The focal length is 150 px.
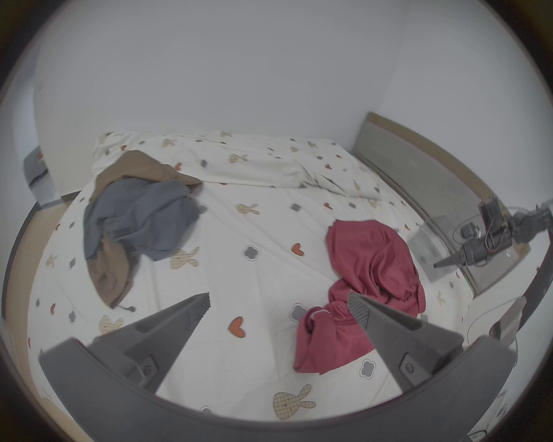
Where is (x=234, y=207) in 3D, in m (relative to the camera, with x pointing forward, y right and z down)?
(0.502, -0.145, -0.052)

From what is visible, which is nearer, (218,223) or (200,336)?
(200,336)

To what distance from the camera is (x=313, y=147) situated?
0.979 meters

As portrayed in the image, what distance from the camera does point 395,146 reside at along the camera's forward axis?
0.832 metres

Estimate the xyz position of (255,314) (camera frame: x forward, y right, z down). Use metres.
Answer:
(0.289, -0.045, 0.197)

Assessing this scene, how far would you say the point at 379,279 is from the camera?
0.991 ft

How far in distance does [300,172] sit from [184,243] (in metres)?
0.522

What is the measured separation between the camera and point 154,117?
0.643 metres

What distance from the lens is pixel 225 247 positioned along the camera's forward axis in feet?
1.279

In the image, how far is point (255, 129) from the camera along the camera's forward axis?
0.912 m

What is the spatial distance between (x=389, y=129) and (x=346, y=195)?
82.3 cm

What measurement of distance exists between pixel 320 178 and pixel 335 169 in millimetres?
166

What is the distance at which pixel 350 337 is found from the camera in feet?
0.758

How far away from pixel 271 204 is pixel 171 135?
0.762m

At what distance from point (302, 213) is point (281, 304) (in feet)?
1.067

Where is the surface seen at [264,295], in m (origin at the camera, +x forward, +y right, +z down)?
(0.322, -0.026, 0.167)

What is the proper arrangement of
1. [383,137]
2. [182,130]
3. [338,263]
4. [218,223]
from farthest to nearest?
[383,137]
[182,130]
[218,223]
[338,263]

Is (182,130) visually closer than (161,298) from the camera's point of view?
No

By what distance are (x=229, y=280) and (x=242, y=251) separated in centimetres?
8.5

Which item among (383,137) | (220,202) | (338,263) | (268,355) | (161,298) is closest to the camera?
(268,355)

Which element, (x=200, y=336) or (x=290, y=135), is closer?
(x=200, y=336)

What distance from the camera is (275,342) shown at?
0.253 m

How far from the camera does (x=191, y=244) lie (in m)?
0.376
